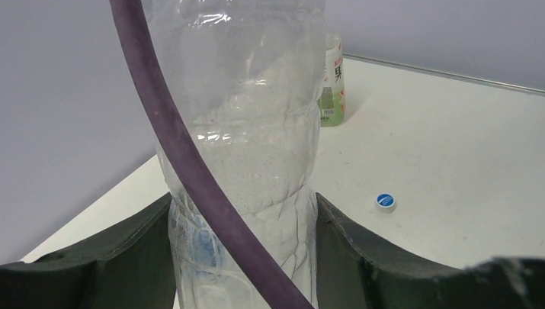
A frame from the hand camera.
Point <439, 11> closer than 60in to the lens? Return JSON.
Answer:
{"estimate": true}
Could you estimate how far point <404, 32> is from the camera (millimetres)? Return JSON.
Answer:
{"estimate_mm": 817}
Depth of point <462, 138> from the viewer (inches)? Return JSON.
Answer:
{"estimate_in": 23.8}
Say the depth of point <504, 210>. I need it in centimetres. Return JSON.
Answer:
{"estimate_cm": 48.9}
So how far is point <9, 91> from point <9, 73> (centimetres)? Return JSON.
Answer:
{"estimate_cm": 2.9}
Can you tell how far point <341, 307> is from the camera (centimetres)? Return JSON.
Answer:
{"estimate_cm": 8.6}
